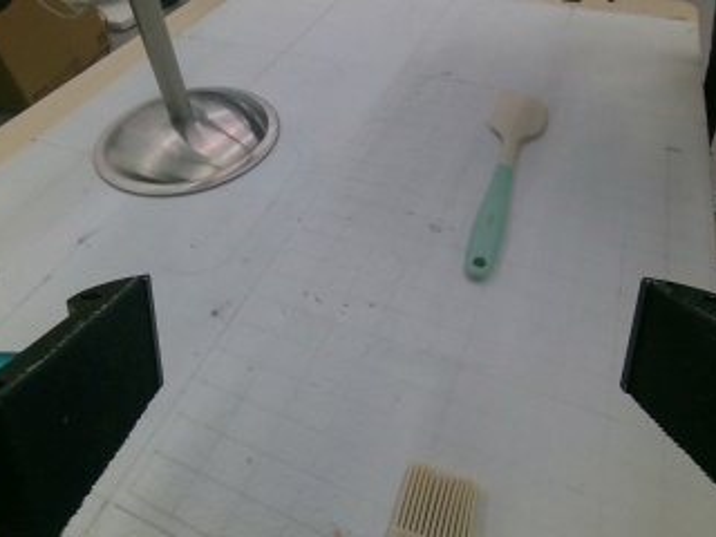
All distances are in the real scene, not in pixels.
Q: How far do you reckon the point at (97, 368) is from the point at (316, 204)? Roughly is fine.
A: 0.27 metres
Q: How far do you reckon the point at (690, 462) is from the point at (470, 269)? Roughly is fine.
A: 0.14 metres
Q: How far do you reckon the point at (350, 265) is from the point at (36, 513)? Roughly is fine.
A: 0.24 metres
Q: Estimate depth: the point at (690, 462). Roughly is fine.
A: 0.22 metres
